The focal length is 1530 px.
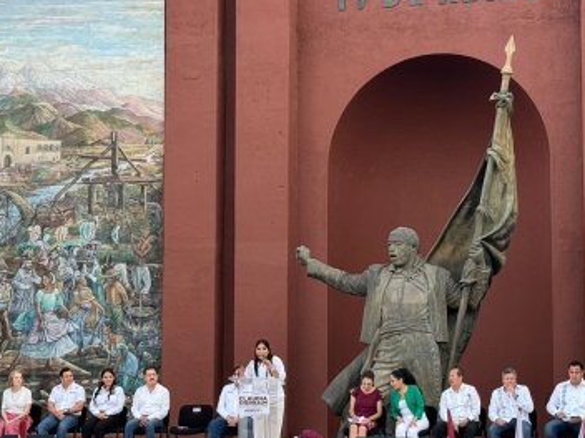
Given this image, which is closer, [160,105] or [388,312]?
[388,312]

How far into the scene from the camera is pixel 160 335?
61.5 ft

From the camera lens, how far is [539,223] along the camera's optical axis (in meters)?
19.2

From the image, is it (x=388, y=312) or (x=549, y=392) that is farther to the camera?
(x=549, y=392)

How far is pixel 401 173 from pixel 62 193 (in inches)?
172

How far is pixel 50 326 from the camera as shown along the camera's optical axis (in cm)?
1913

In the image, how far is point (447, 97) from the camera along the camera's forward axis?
64.4ft

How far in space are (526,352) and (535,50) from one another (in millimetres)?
3729

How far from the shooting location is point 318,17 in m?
19.1

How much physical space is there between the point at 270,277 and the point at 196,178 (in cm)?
157

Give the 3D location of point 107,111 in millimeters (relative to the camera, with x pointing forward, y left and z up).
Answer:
(19352, 2336, 1351)

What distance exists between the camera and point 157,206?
19.1m

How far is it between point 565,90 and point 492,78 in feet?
3.91

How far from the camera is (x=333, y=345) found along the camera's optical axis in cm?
1906

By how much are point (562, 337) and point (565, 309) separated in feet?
1.10

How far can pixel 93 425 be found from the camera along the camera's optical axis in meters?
16.8

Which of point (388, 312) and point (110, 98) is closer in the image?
point (388, 312)

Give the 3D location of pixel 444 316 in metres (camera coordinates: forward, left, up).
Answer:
(15.81, -1.57, -1.00)

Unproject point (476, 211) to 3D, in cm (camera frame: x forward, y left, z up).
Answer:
(1617, -194, 8)

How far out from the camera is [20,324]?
19.2m

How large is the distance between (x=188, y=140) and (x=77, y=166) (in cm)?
157
